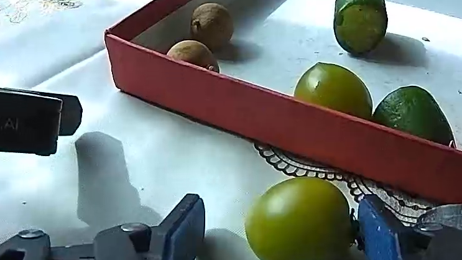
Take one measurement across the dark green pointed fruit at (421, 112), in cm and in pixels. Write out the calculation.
Physical size ≈ 3.0 cm
Opposite edges: (381, 99), (448, 122)
Apparent size = sqrt((448 - 381)^2 + (122 - 99)^2) = 71 px
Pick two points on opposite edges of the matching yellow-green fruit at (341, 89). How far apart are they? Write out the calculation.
Physical size ≈ 3.1 cm
Opposite edges: (300, 77), (371, 98)
Apparent size = sqrt((371 - 300)^2 + (98 - 77)^2) = 74 px
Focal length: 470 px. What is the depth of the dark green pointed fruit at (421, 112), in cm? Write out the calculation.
Distance from the camera = focal length * physical size / apparent size = 470 * 3.0 / 71 = 19.9 cm
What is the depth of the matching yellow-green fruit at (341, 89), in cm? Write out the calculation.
Distance from the camera = focal length * physical size / apparent size = 470 * 3.1 / 74 = 19.7 cm
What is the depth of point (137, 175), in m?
0.19
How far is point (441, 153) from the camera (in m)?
0.16
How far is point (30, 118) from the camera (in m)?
0.13
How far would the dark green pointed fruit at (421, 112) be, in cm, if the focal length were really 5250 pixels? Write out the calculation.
Distance from the camera = focal length * physical size / apparent size = 5250 * 3.0 / 71 = 221.8 cm
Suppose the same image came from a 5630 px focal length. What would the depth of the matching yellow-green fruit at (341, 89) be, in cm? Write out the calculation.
Distance from the camera = focal length * physical size / apparent size = 5630 * 3.1 / 74 = 235.9 cm
